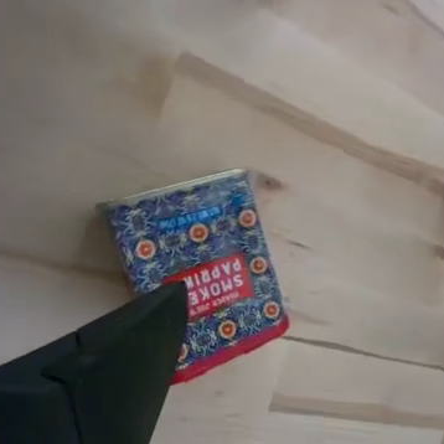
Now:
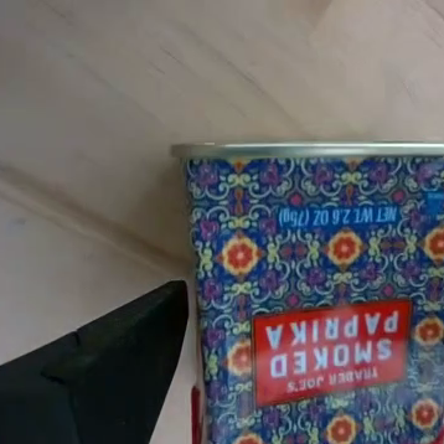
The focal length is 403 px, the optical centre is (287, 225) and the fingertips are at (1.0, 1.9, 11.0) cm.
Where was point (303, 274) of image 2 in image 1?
[181, 251]
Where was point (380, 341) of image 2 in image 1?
[234, 277]
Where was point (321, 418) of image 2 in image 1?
[214, 325]
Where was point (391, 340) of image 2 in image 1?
[240, 274]
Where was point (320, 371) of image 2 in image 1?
[206, 300]
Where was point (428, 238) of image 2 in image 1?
[240, 217]
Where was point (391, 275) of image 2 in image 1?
[228, 240]
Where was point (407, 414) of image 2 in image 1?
[261, 312]
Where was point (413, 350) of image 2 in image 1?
[254, 277]
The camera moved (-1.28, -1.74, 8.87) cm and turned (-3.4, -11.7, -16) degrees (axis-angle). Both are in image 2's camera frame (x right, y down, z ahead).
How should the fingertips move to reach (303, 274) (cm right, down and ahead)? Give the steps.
Same point in image 1: (181, 251)
Lens distortion: small
With the camera's turn undone = (181, 251) rotated by (3.4, 11.7, 16) degrees = (265, 209)
Shift in y = 209 - 274 = -65 px
Pixels from centre = 209 - 225 = -16 px
Depth = (focal length * move down - pixels from centre * move ahead) / shift = (403 * (-1.74) - (-16) * 8.87) / (-65) = (-701.22 - (-141.92)) / (-65) = -559.3 / (-65) = 8.6 cm
Right of the camera = (x - centre x) * depth / focal length = (303 - 287) * 8.6 / 403 = 0.3 cm
Down from the camera = (y - centre y) * depth / focal length = (274 - 225) * 8.6 / 403 = 1.0 cm
From the fingertips = (right, down, depth) - fingertips = (0.3, 1.0, 8.6) - (1.0, 1.9, 11.0) = (-0.7, -0.9, -2.4) cm
Between the fingers? maybe
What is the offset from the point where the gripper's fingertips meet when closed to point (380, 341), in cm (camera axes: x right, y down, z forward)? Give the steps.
Same point in image 1: (234, 277)
Lens distortion: small
With the camera's turn undone = (234, 277) rotated by (3.4, 11.7, 16) degrees = (307, 248)
Shift in y = 248 - 341 = -93 px
Pixels from centre = 248 - 225 = 23 px
Depth = (focal length * move down - pixels from centre * move ahead) / shift = (403 * (-1.74) - 23 * 8.87) / (-93) = (-701.22 - 204.01) / (-93) = -905.23 / (-93) = 9.7 cm
Right of the camera = (x - centre x) * depth / focal length = (380 - 287) * 9.7 / 403 = 2.2 cm
Down from the camera = (y - centre y) * depth / focal length = (341 - 225) * 9.7 / 403 = 2.8 cm
From the fingertips = (right, down, depth) - fingertips = (2.2, 2.8, 9.7) - (1.0, 1.9, 11.0) = (1.2, 0.9, -1.3) cm
Between the fingers? yes
